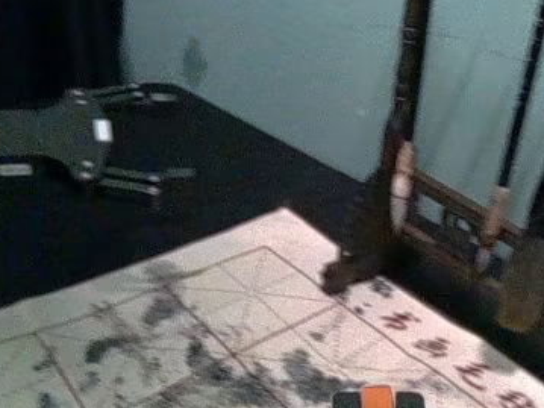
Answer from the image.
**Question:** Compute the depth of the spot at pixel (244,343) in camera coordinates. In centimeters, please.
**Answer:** 42

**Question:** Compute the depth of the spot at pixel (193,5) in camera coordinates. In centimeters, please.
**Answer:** 83

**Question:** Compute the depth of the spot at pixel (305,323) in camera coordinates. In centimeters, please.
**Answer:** 44

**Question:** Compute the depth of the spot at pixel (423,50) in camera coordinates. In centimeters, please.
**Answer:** 38

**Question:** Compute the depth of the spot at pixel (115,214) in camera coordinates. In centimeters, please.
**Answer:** 58

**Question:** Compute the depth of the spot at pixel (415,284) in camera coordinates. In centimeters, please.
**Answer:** 48

